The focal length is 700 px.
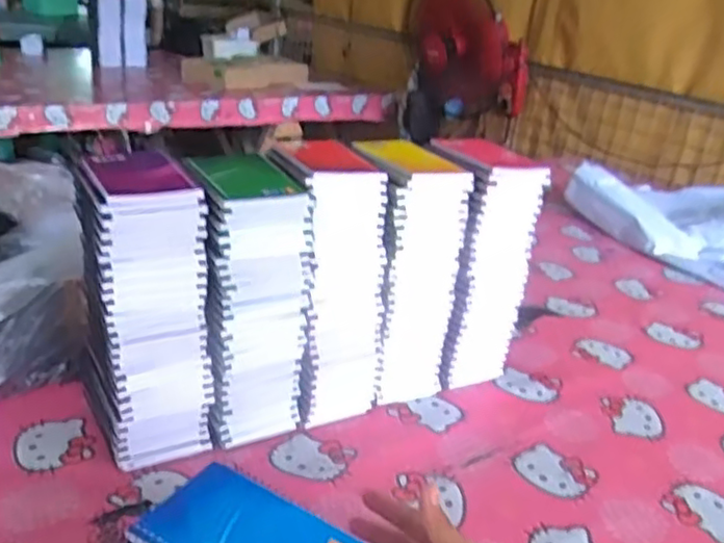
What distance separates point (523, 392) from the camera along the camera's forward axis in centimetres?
91.0

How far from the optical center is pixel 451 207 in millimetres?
777

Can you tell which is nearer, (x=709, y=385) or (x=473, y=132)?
(x=709, y=385)

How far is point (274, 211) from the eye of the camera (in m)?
0.641

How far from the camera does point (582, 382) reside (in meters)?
0.960

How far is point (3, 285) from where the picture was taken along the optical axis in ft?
2.336

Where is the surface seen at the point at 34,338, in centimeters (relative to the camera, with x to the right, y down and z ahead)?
(-36.6, 7.5, 78.6)

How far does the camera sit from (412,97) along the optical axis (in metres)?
2.790

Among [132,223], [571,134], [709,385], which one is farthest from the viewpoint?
[571,134]

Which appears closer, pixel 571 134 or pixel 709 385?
pixel 709 385

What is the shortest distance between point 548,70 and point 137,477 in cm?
201.9

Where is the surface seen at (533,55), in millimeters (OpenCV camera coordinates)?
(594, -749, 2437)

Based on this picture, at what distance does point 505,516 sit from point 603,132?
173.8 cm

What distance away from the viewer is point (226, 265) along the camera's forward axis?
2.119 ft

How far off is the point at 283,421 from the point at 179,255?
0.242 m

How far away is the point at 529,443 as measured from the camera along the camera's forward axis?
810mm

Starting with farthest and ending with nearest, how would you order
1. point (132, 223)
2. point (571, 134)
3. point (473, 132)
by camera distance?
point (473, 132)
point (571, 134)
point (132, 223)

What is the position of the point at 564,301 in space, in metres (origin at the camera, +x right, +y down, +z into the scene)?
(0.337, 0.049, 1.169)

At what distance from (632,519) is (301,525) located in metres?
0.402

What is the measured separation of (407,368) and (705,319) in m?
0.620

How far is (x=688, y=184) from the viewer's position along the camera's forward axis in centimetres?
196.1

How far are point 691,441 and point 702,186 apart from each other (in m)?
1.223
